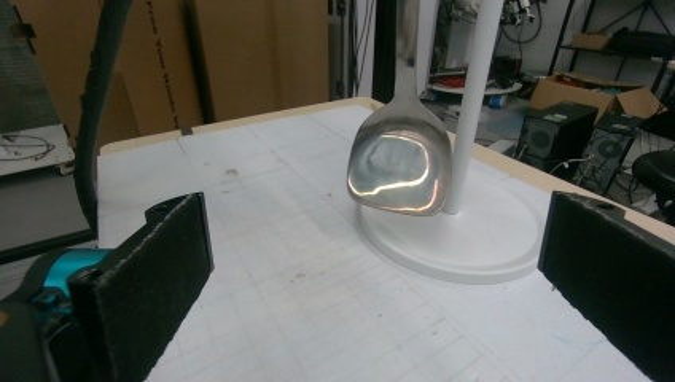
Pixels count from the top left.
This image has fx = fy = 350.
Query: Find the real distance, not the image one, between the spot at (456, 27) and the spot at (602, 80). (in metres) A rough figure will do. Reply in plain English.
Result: The distance from the spot at (456, 27) to the spot at (602, 80) is 1.30 metres.
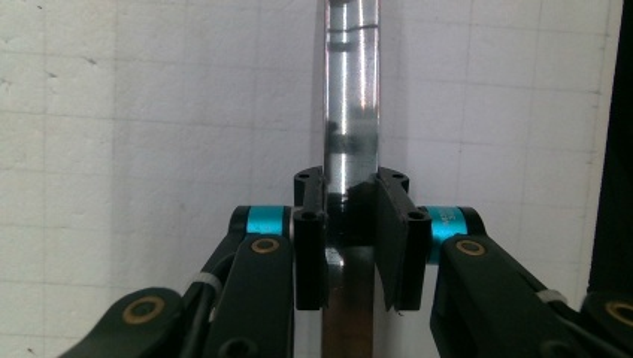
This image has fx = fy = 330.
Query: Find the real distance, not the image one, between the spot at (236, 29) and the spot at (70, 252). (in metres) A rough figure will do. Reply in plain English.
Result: The distance from the spot at (236, 29) to the spot at (70, 252) is 0.10 metres.
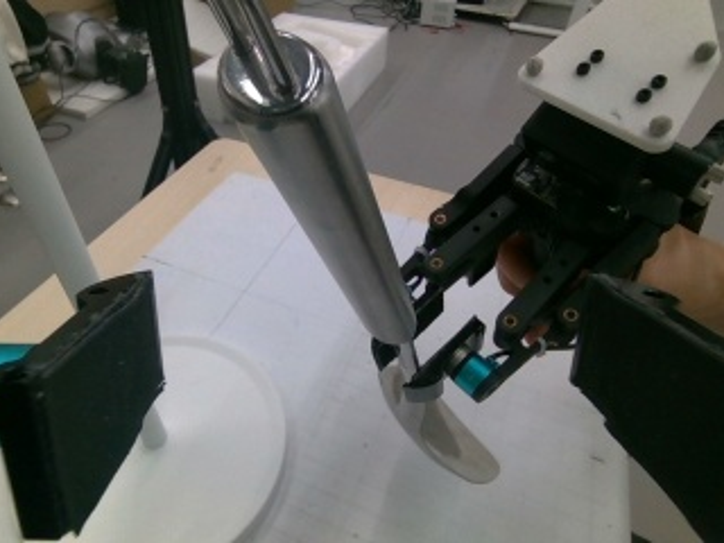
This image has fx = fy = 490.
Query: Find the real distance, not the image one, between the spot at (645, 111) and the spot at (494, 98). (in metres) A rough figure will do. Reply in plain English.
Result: The distance from the spot at (645, 111) to the spot at (494, 98) is 2.53 metres.
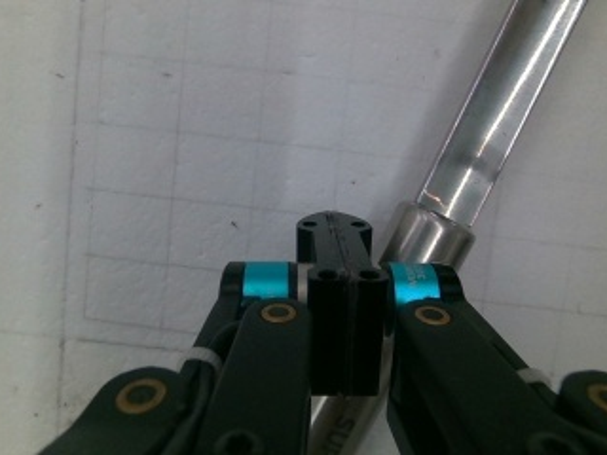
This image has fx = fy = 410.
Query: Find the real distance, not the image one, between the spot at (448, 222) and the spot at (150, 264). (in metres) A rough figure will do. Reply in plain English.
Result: The distance from the spot at (448, 222) to the spot at (150, 264) is 0.09 metres.
